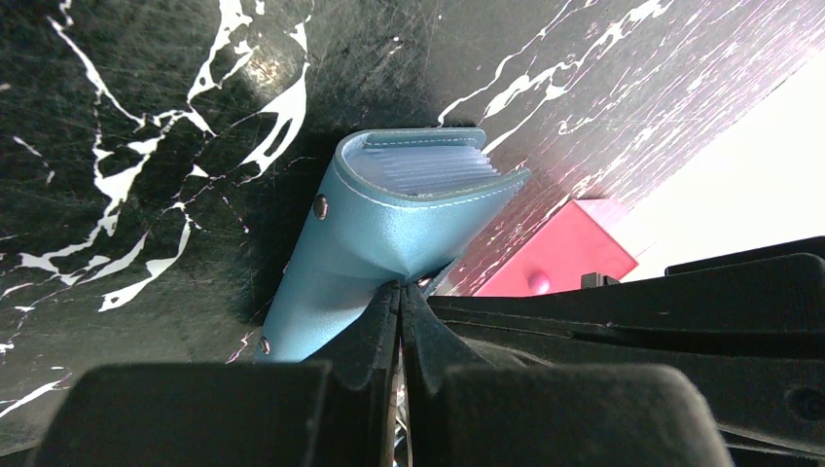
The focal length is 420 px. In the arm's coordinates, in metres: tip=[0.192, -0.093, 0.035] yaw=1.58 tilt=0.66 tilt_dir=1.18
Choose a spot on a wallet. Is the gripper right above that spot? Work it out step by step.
Wallet: at (413, 192)
Going straight down, the gripper lands at: (355, 230)
Error right in the image ≈ 0.011 m
Error up in the image ≈ 0.043 m
Image right, in the arm's axes = (cos(yaw), sin(yaw)) = (cos(1.58), sin(1.58)) = (-0.009, 1.000)
Image up, in the arm's axes = (-sin(yaw), cos(yaw)) = (-1.000, -0.009)
Move = error right · image right + error up · image up = 0.011 · (-0.009, 1.000) + 0.043 · (-1.000, -0.009) = (-0.043, 0.011) m
New position = tip + move = (0.192, -0.093) + (-0.043, 0.011) = (0.149, -0.082) m
Length of the move = √((-0.043)² + 0.011²) = 0.044 m
Lined up (within 0.02 m)? 0.044 ≥ 0.02, so no
